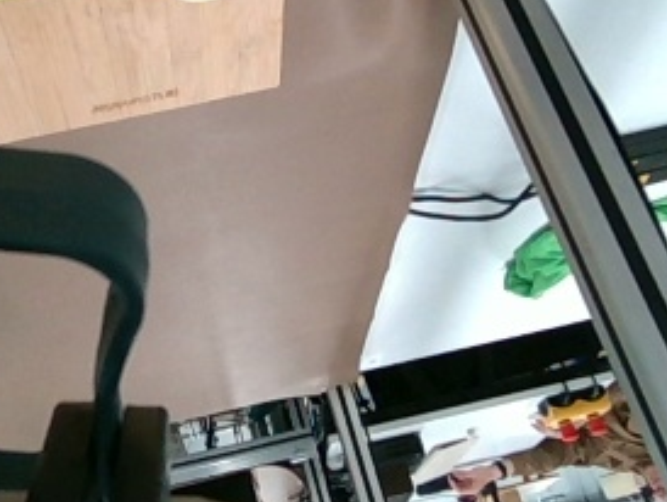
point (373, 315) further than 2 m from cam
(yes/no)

No

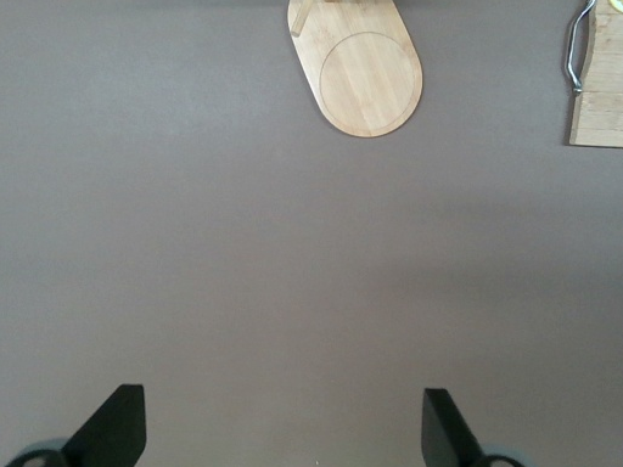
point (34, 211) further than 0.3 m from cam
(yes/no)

Yes

